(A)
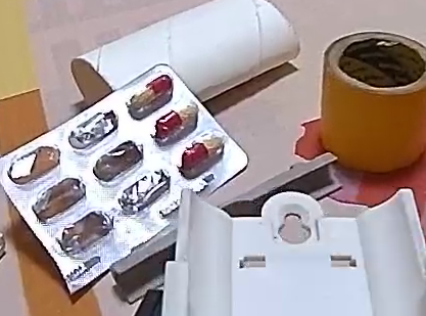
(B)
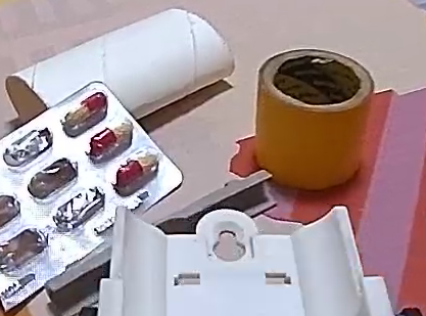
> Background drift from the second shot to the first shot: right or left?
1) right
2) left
1)
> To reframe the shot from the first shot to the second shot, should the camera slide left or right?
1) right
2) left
1)
